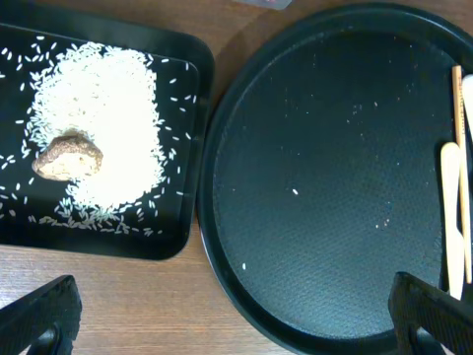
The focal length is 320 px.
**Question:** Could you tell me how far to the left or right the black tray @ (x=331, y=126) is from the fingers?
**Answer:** Right 3.8 in

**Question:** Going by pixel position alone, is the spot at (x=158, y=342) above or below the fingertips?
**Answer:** Below

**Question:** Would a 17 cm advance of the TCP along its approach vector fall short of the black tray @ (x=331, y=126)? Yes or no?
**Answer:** Yes

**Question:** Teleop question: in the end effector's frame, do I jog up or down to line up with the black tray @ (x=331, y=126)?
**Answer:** Down

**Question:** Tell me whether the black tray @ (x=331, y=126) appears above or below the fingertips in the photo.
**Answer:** Above

